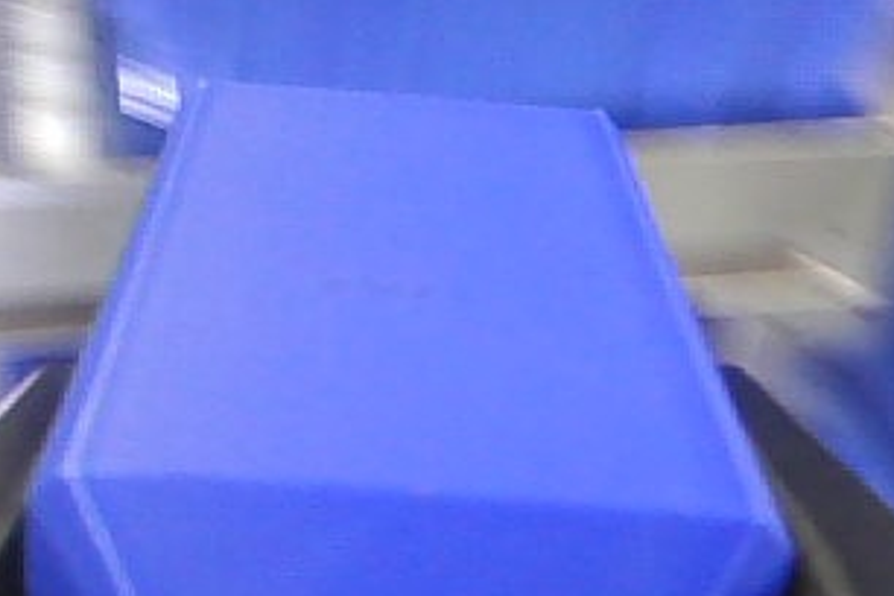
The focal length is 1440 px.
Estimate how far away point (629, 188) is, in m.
0.131
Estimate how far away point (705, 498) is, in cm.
8.9
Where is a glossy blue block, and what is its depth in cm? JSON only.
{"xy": [407, 539], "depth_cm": 8.6}
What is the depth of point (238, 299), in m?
0.107
